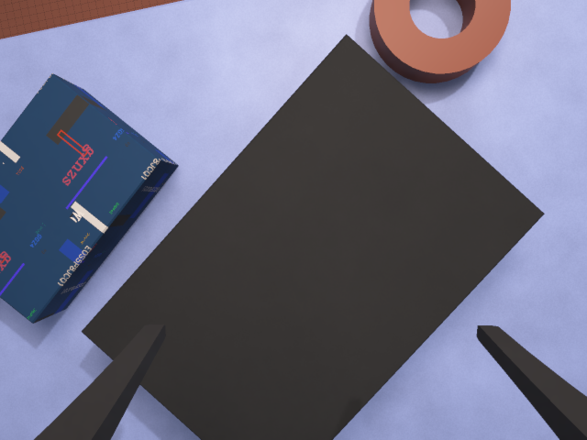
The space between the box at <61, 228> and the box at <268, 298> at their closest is 2.3 centimetres.
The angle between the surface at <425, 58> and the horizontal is 0°.
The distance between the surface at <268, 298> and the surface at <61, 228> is 10.4 centimetres.
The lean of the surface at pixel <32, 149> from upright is 90°.
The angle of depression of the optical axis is 87°.
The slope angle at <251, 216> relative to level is 0°.
